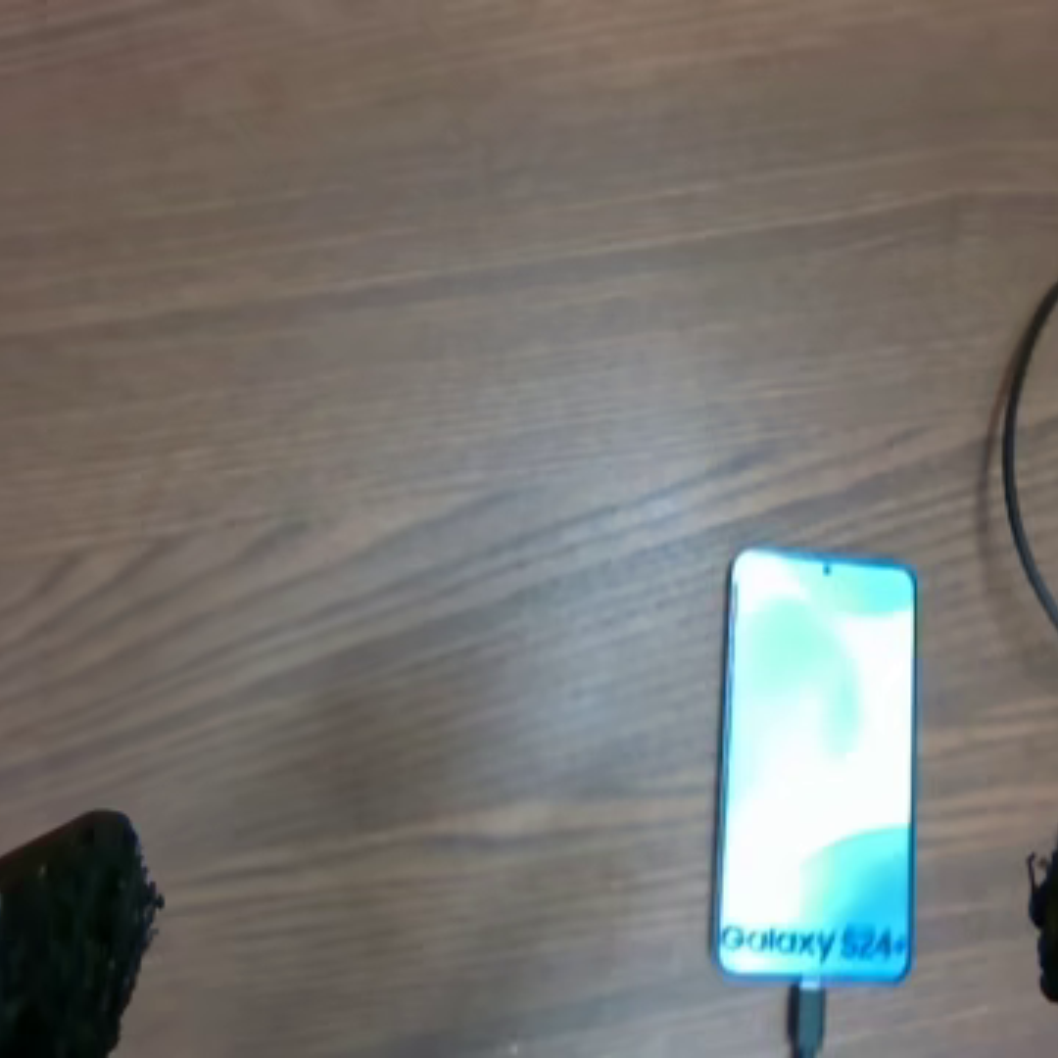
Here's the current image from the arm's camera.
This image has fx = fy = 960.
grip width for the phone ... 3 inches
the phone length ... 6 inches
